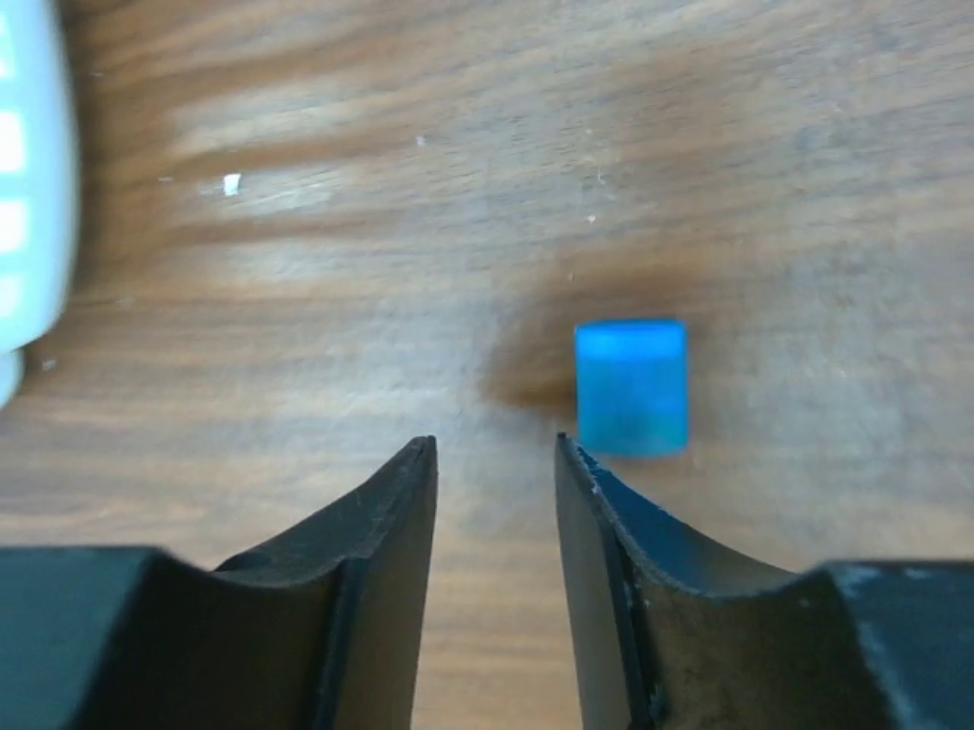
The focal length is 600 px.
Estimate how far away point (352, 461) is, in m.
0.187
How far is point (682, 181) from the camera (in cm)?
13.5
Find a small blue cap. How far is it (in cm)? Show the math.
Pixel: (630, 361)
Edges: (630, 320), (634, 455)
Size in the image = sqrt((634 - 630)^2 + (455 - 320)^2) = 135 px
Real size ≈ 3.3 cm
Distance from the camera = focal length * real size / size in the image = 600 * 3.3 / 135 = 14.7 cm
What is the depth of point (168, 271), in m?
0.181
